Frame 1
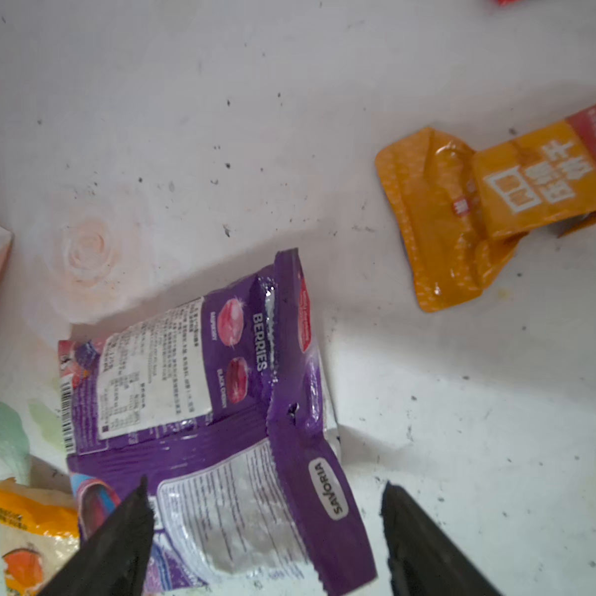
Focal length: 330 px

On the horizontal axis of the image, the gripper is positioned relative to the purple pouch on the right.
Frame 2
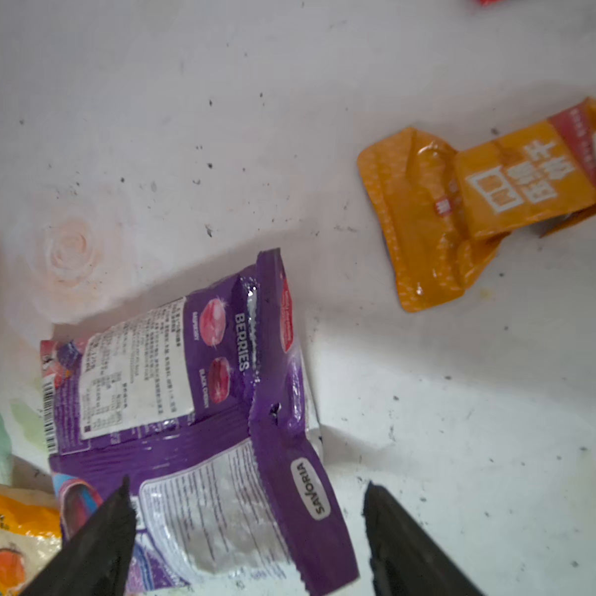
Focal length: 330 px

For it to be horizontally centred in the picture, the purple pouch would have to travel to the right.
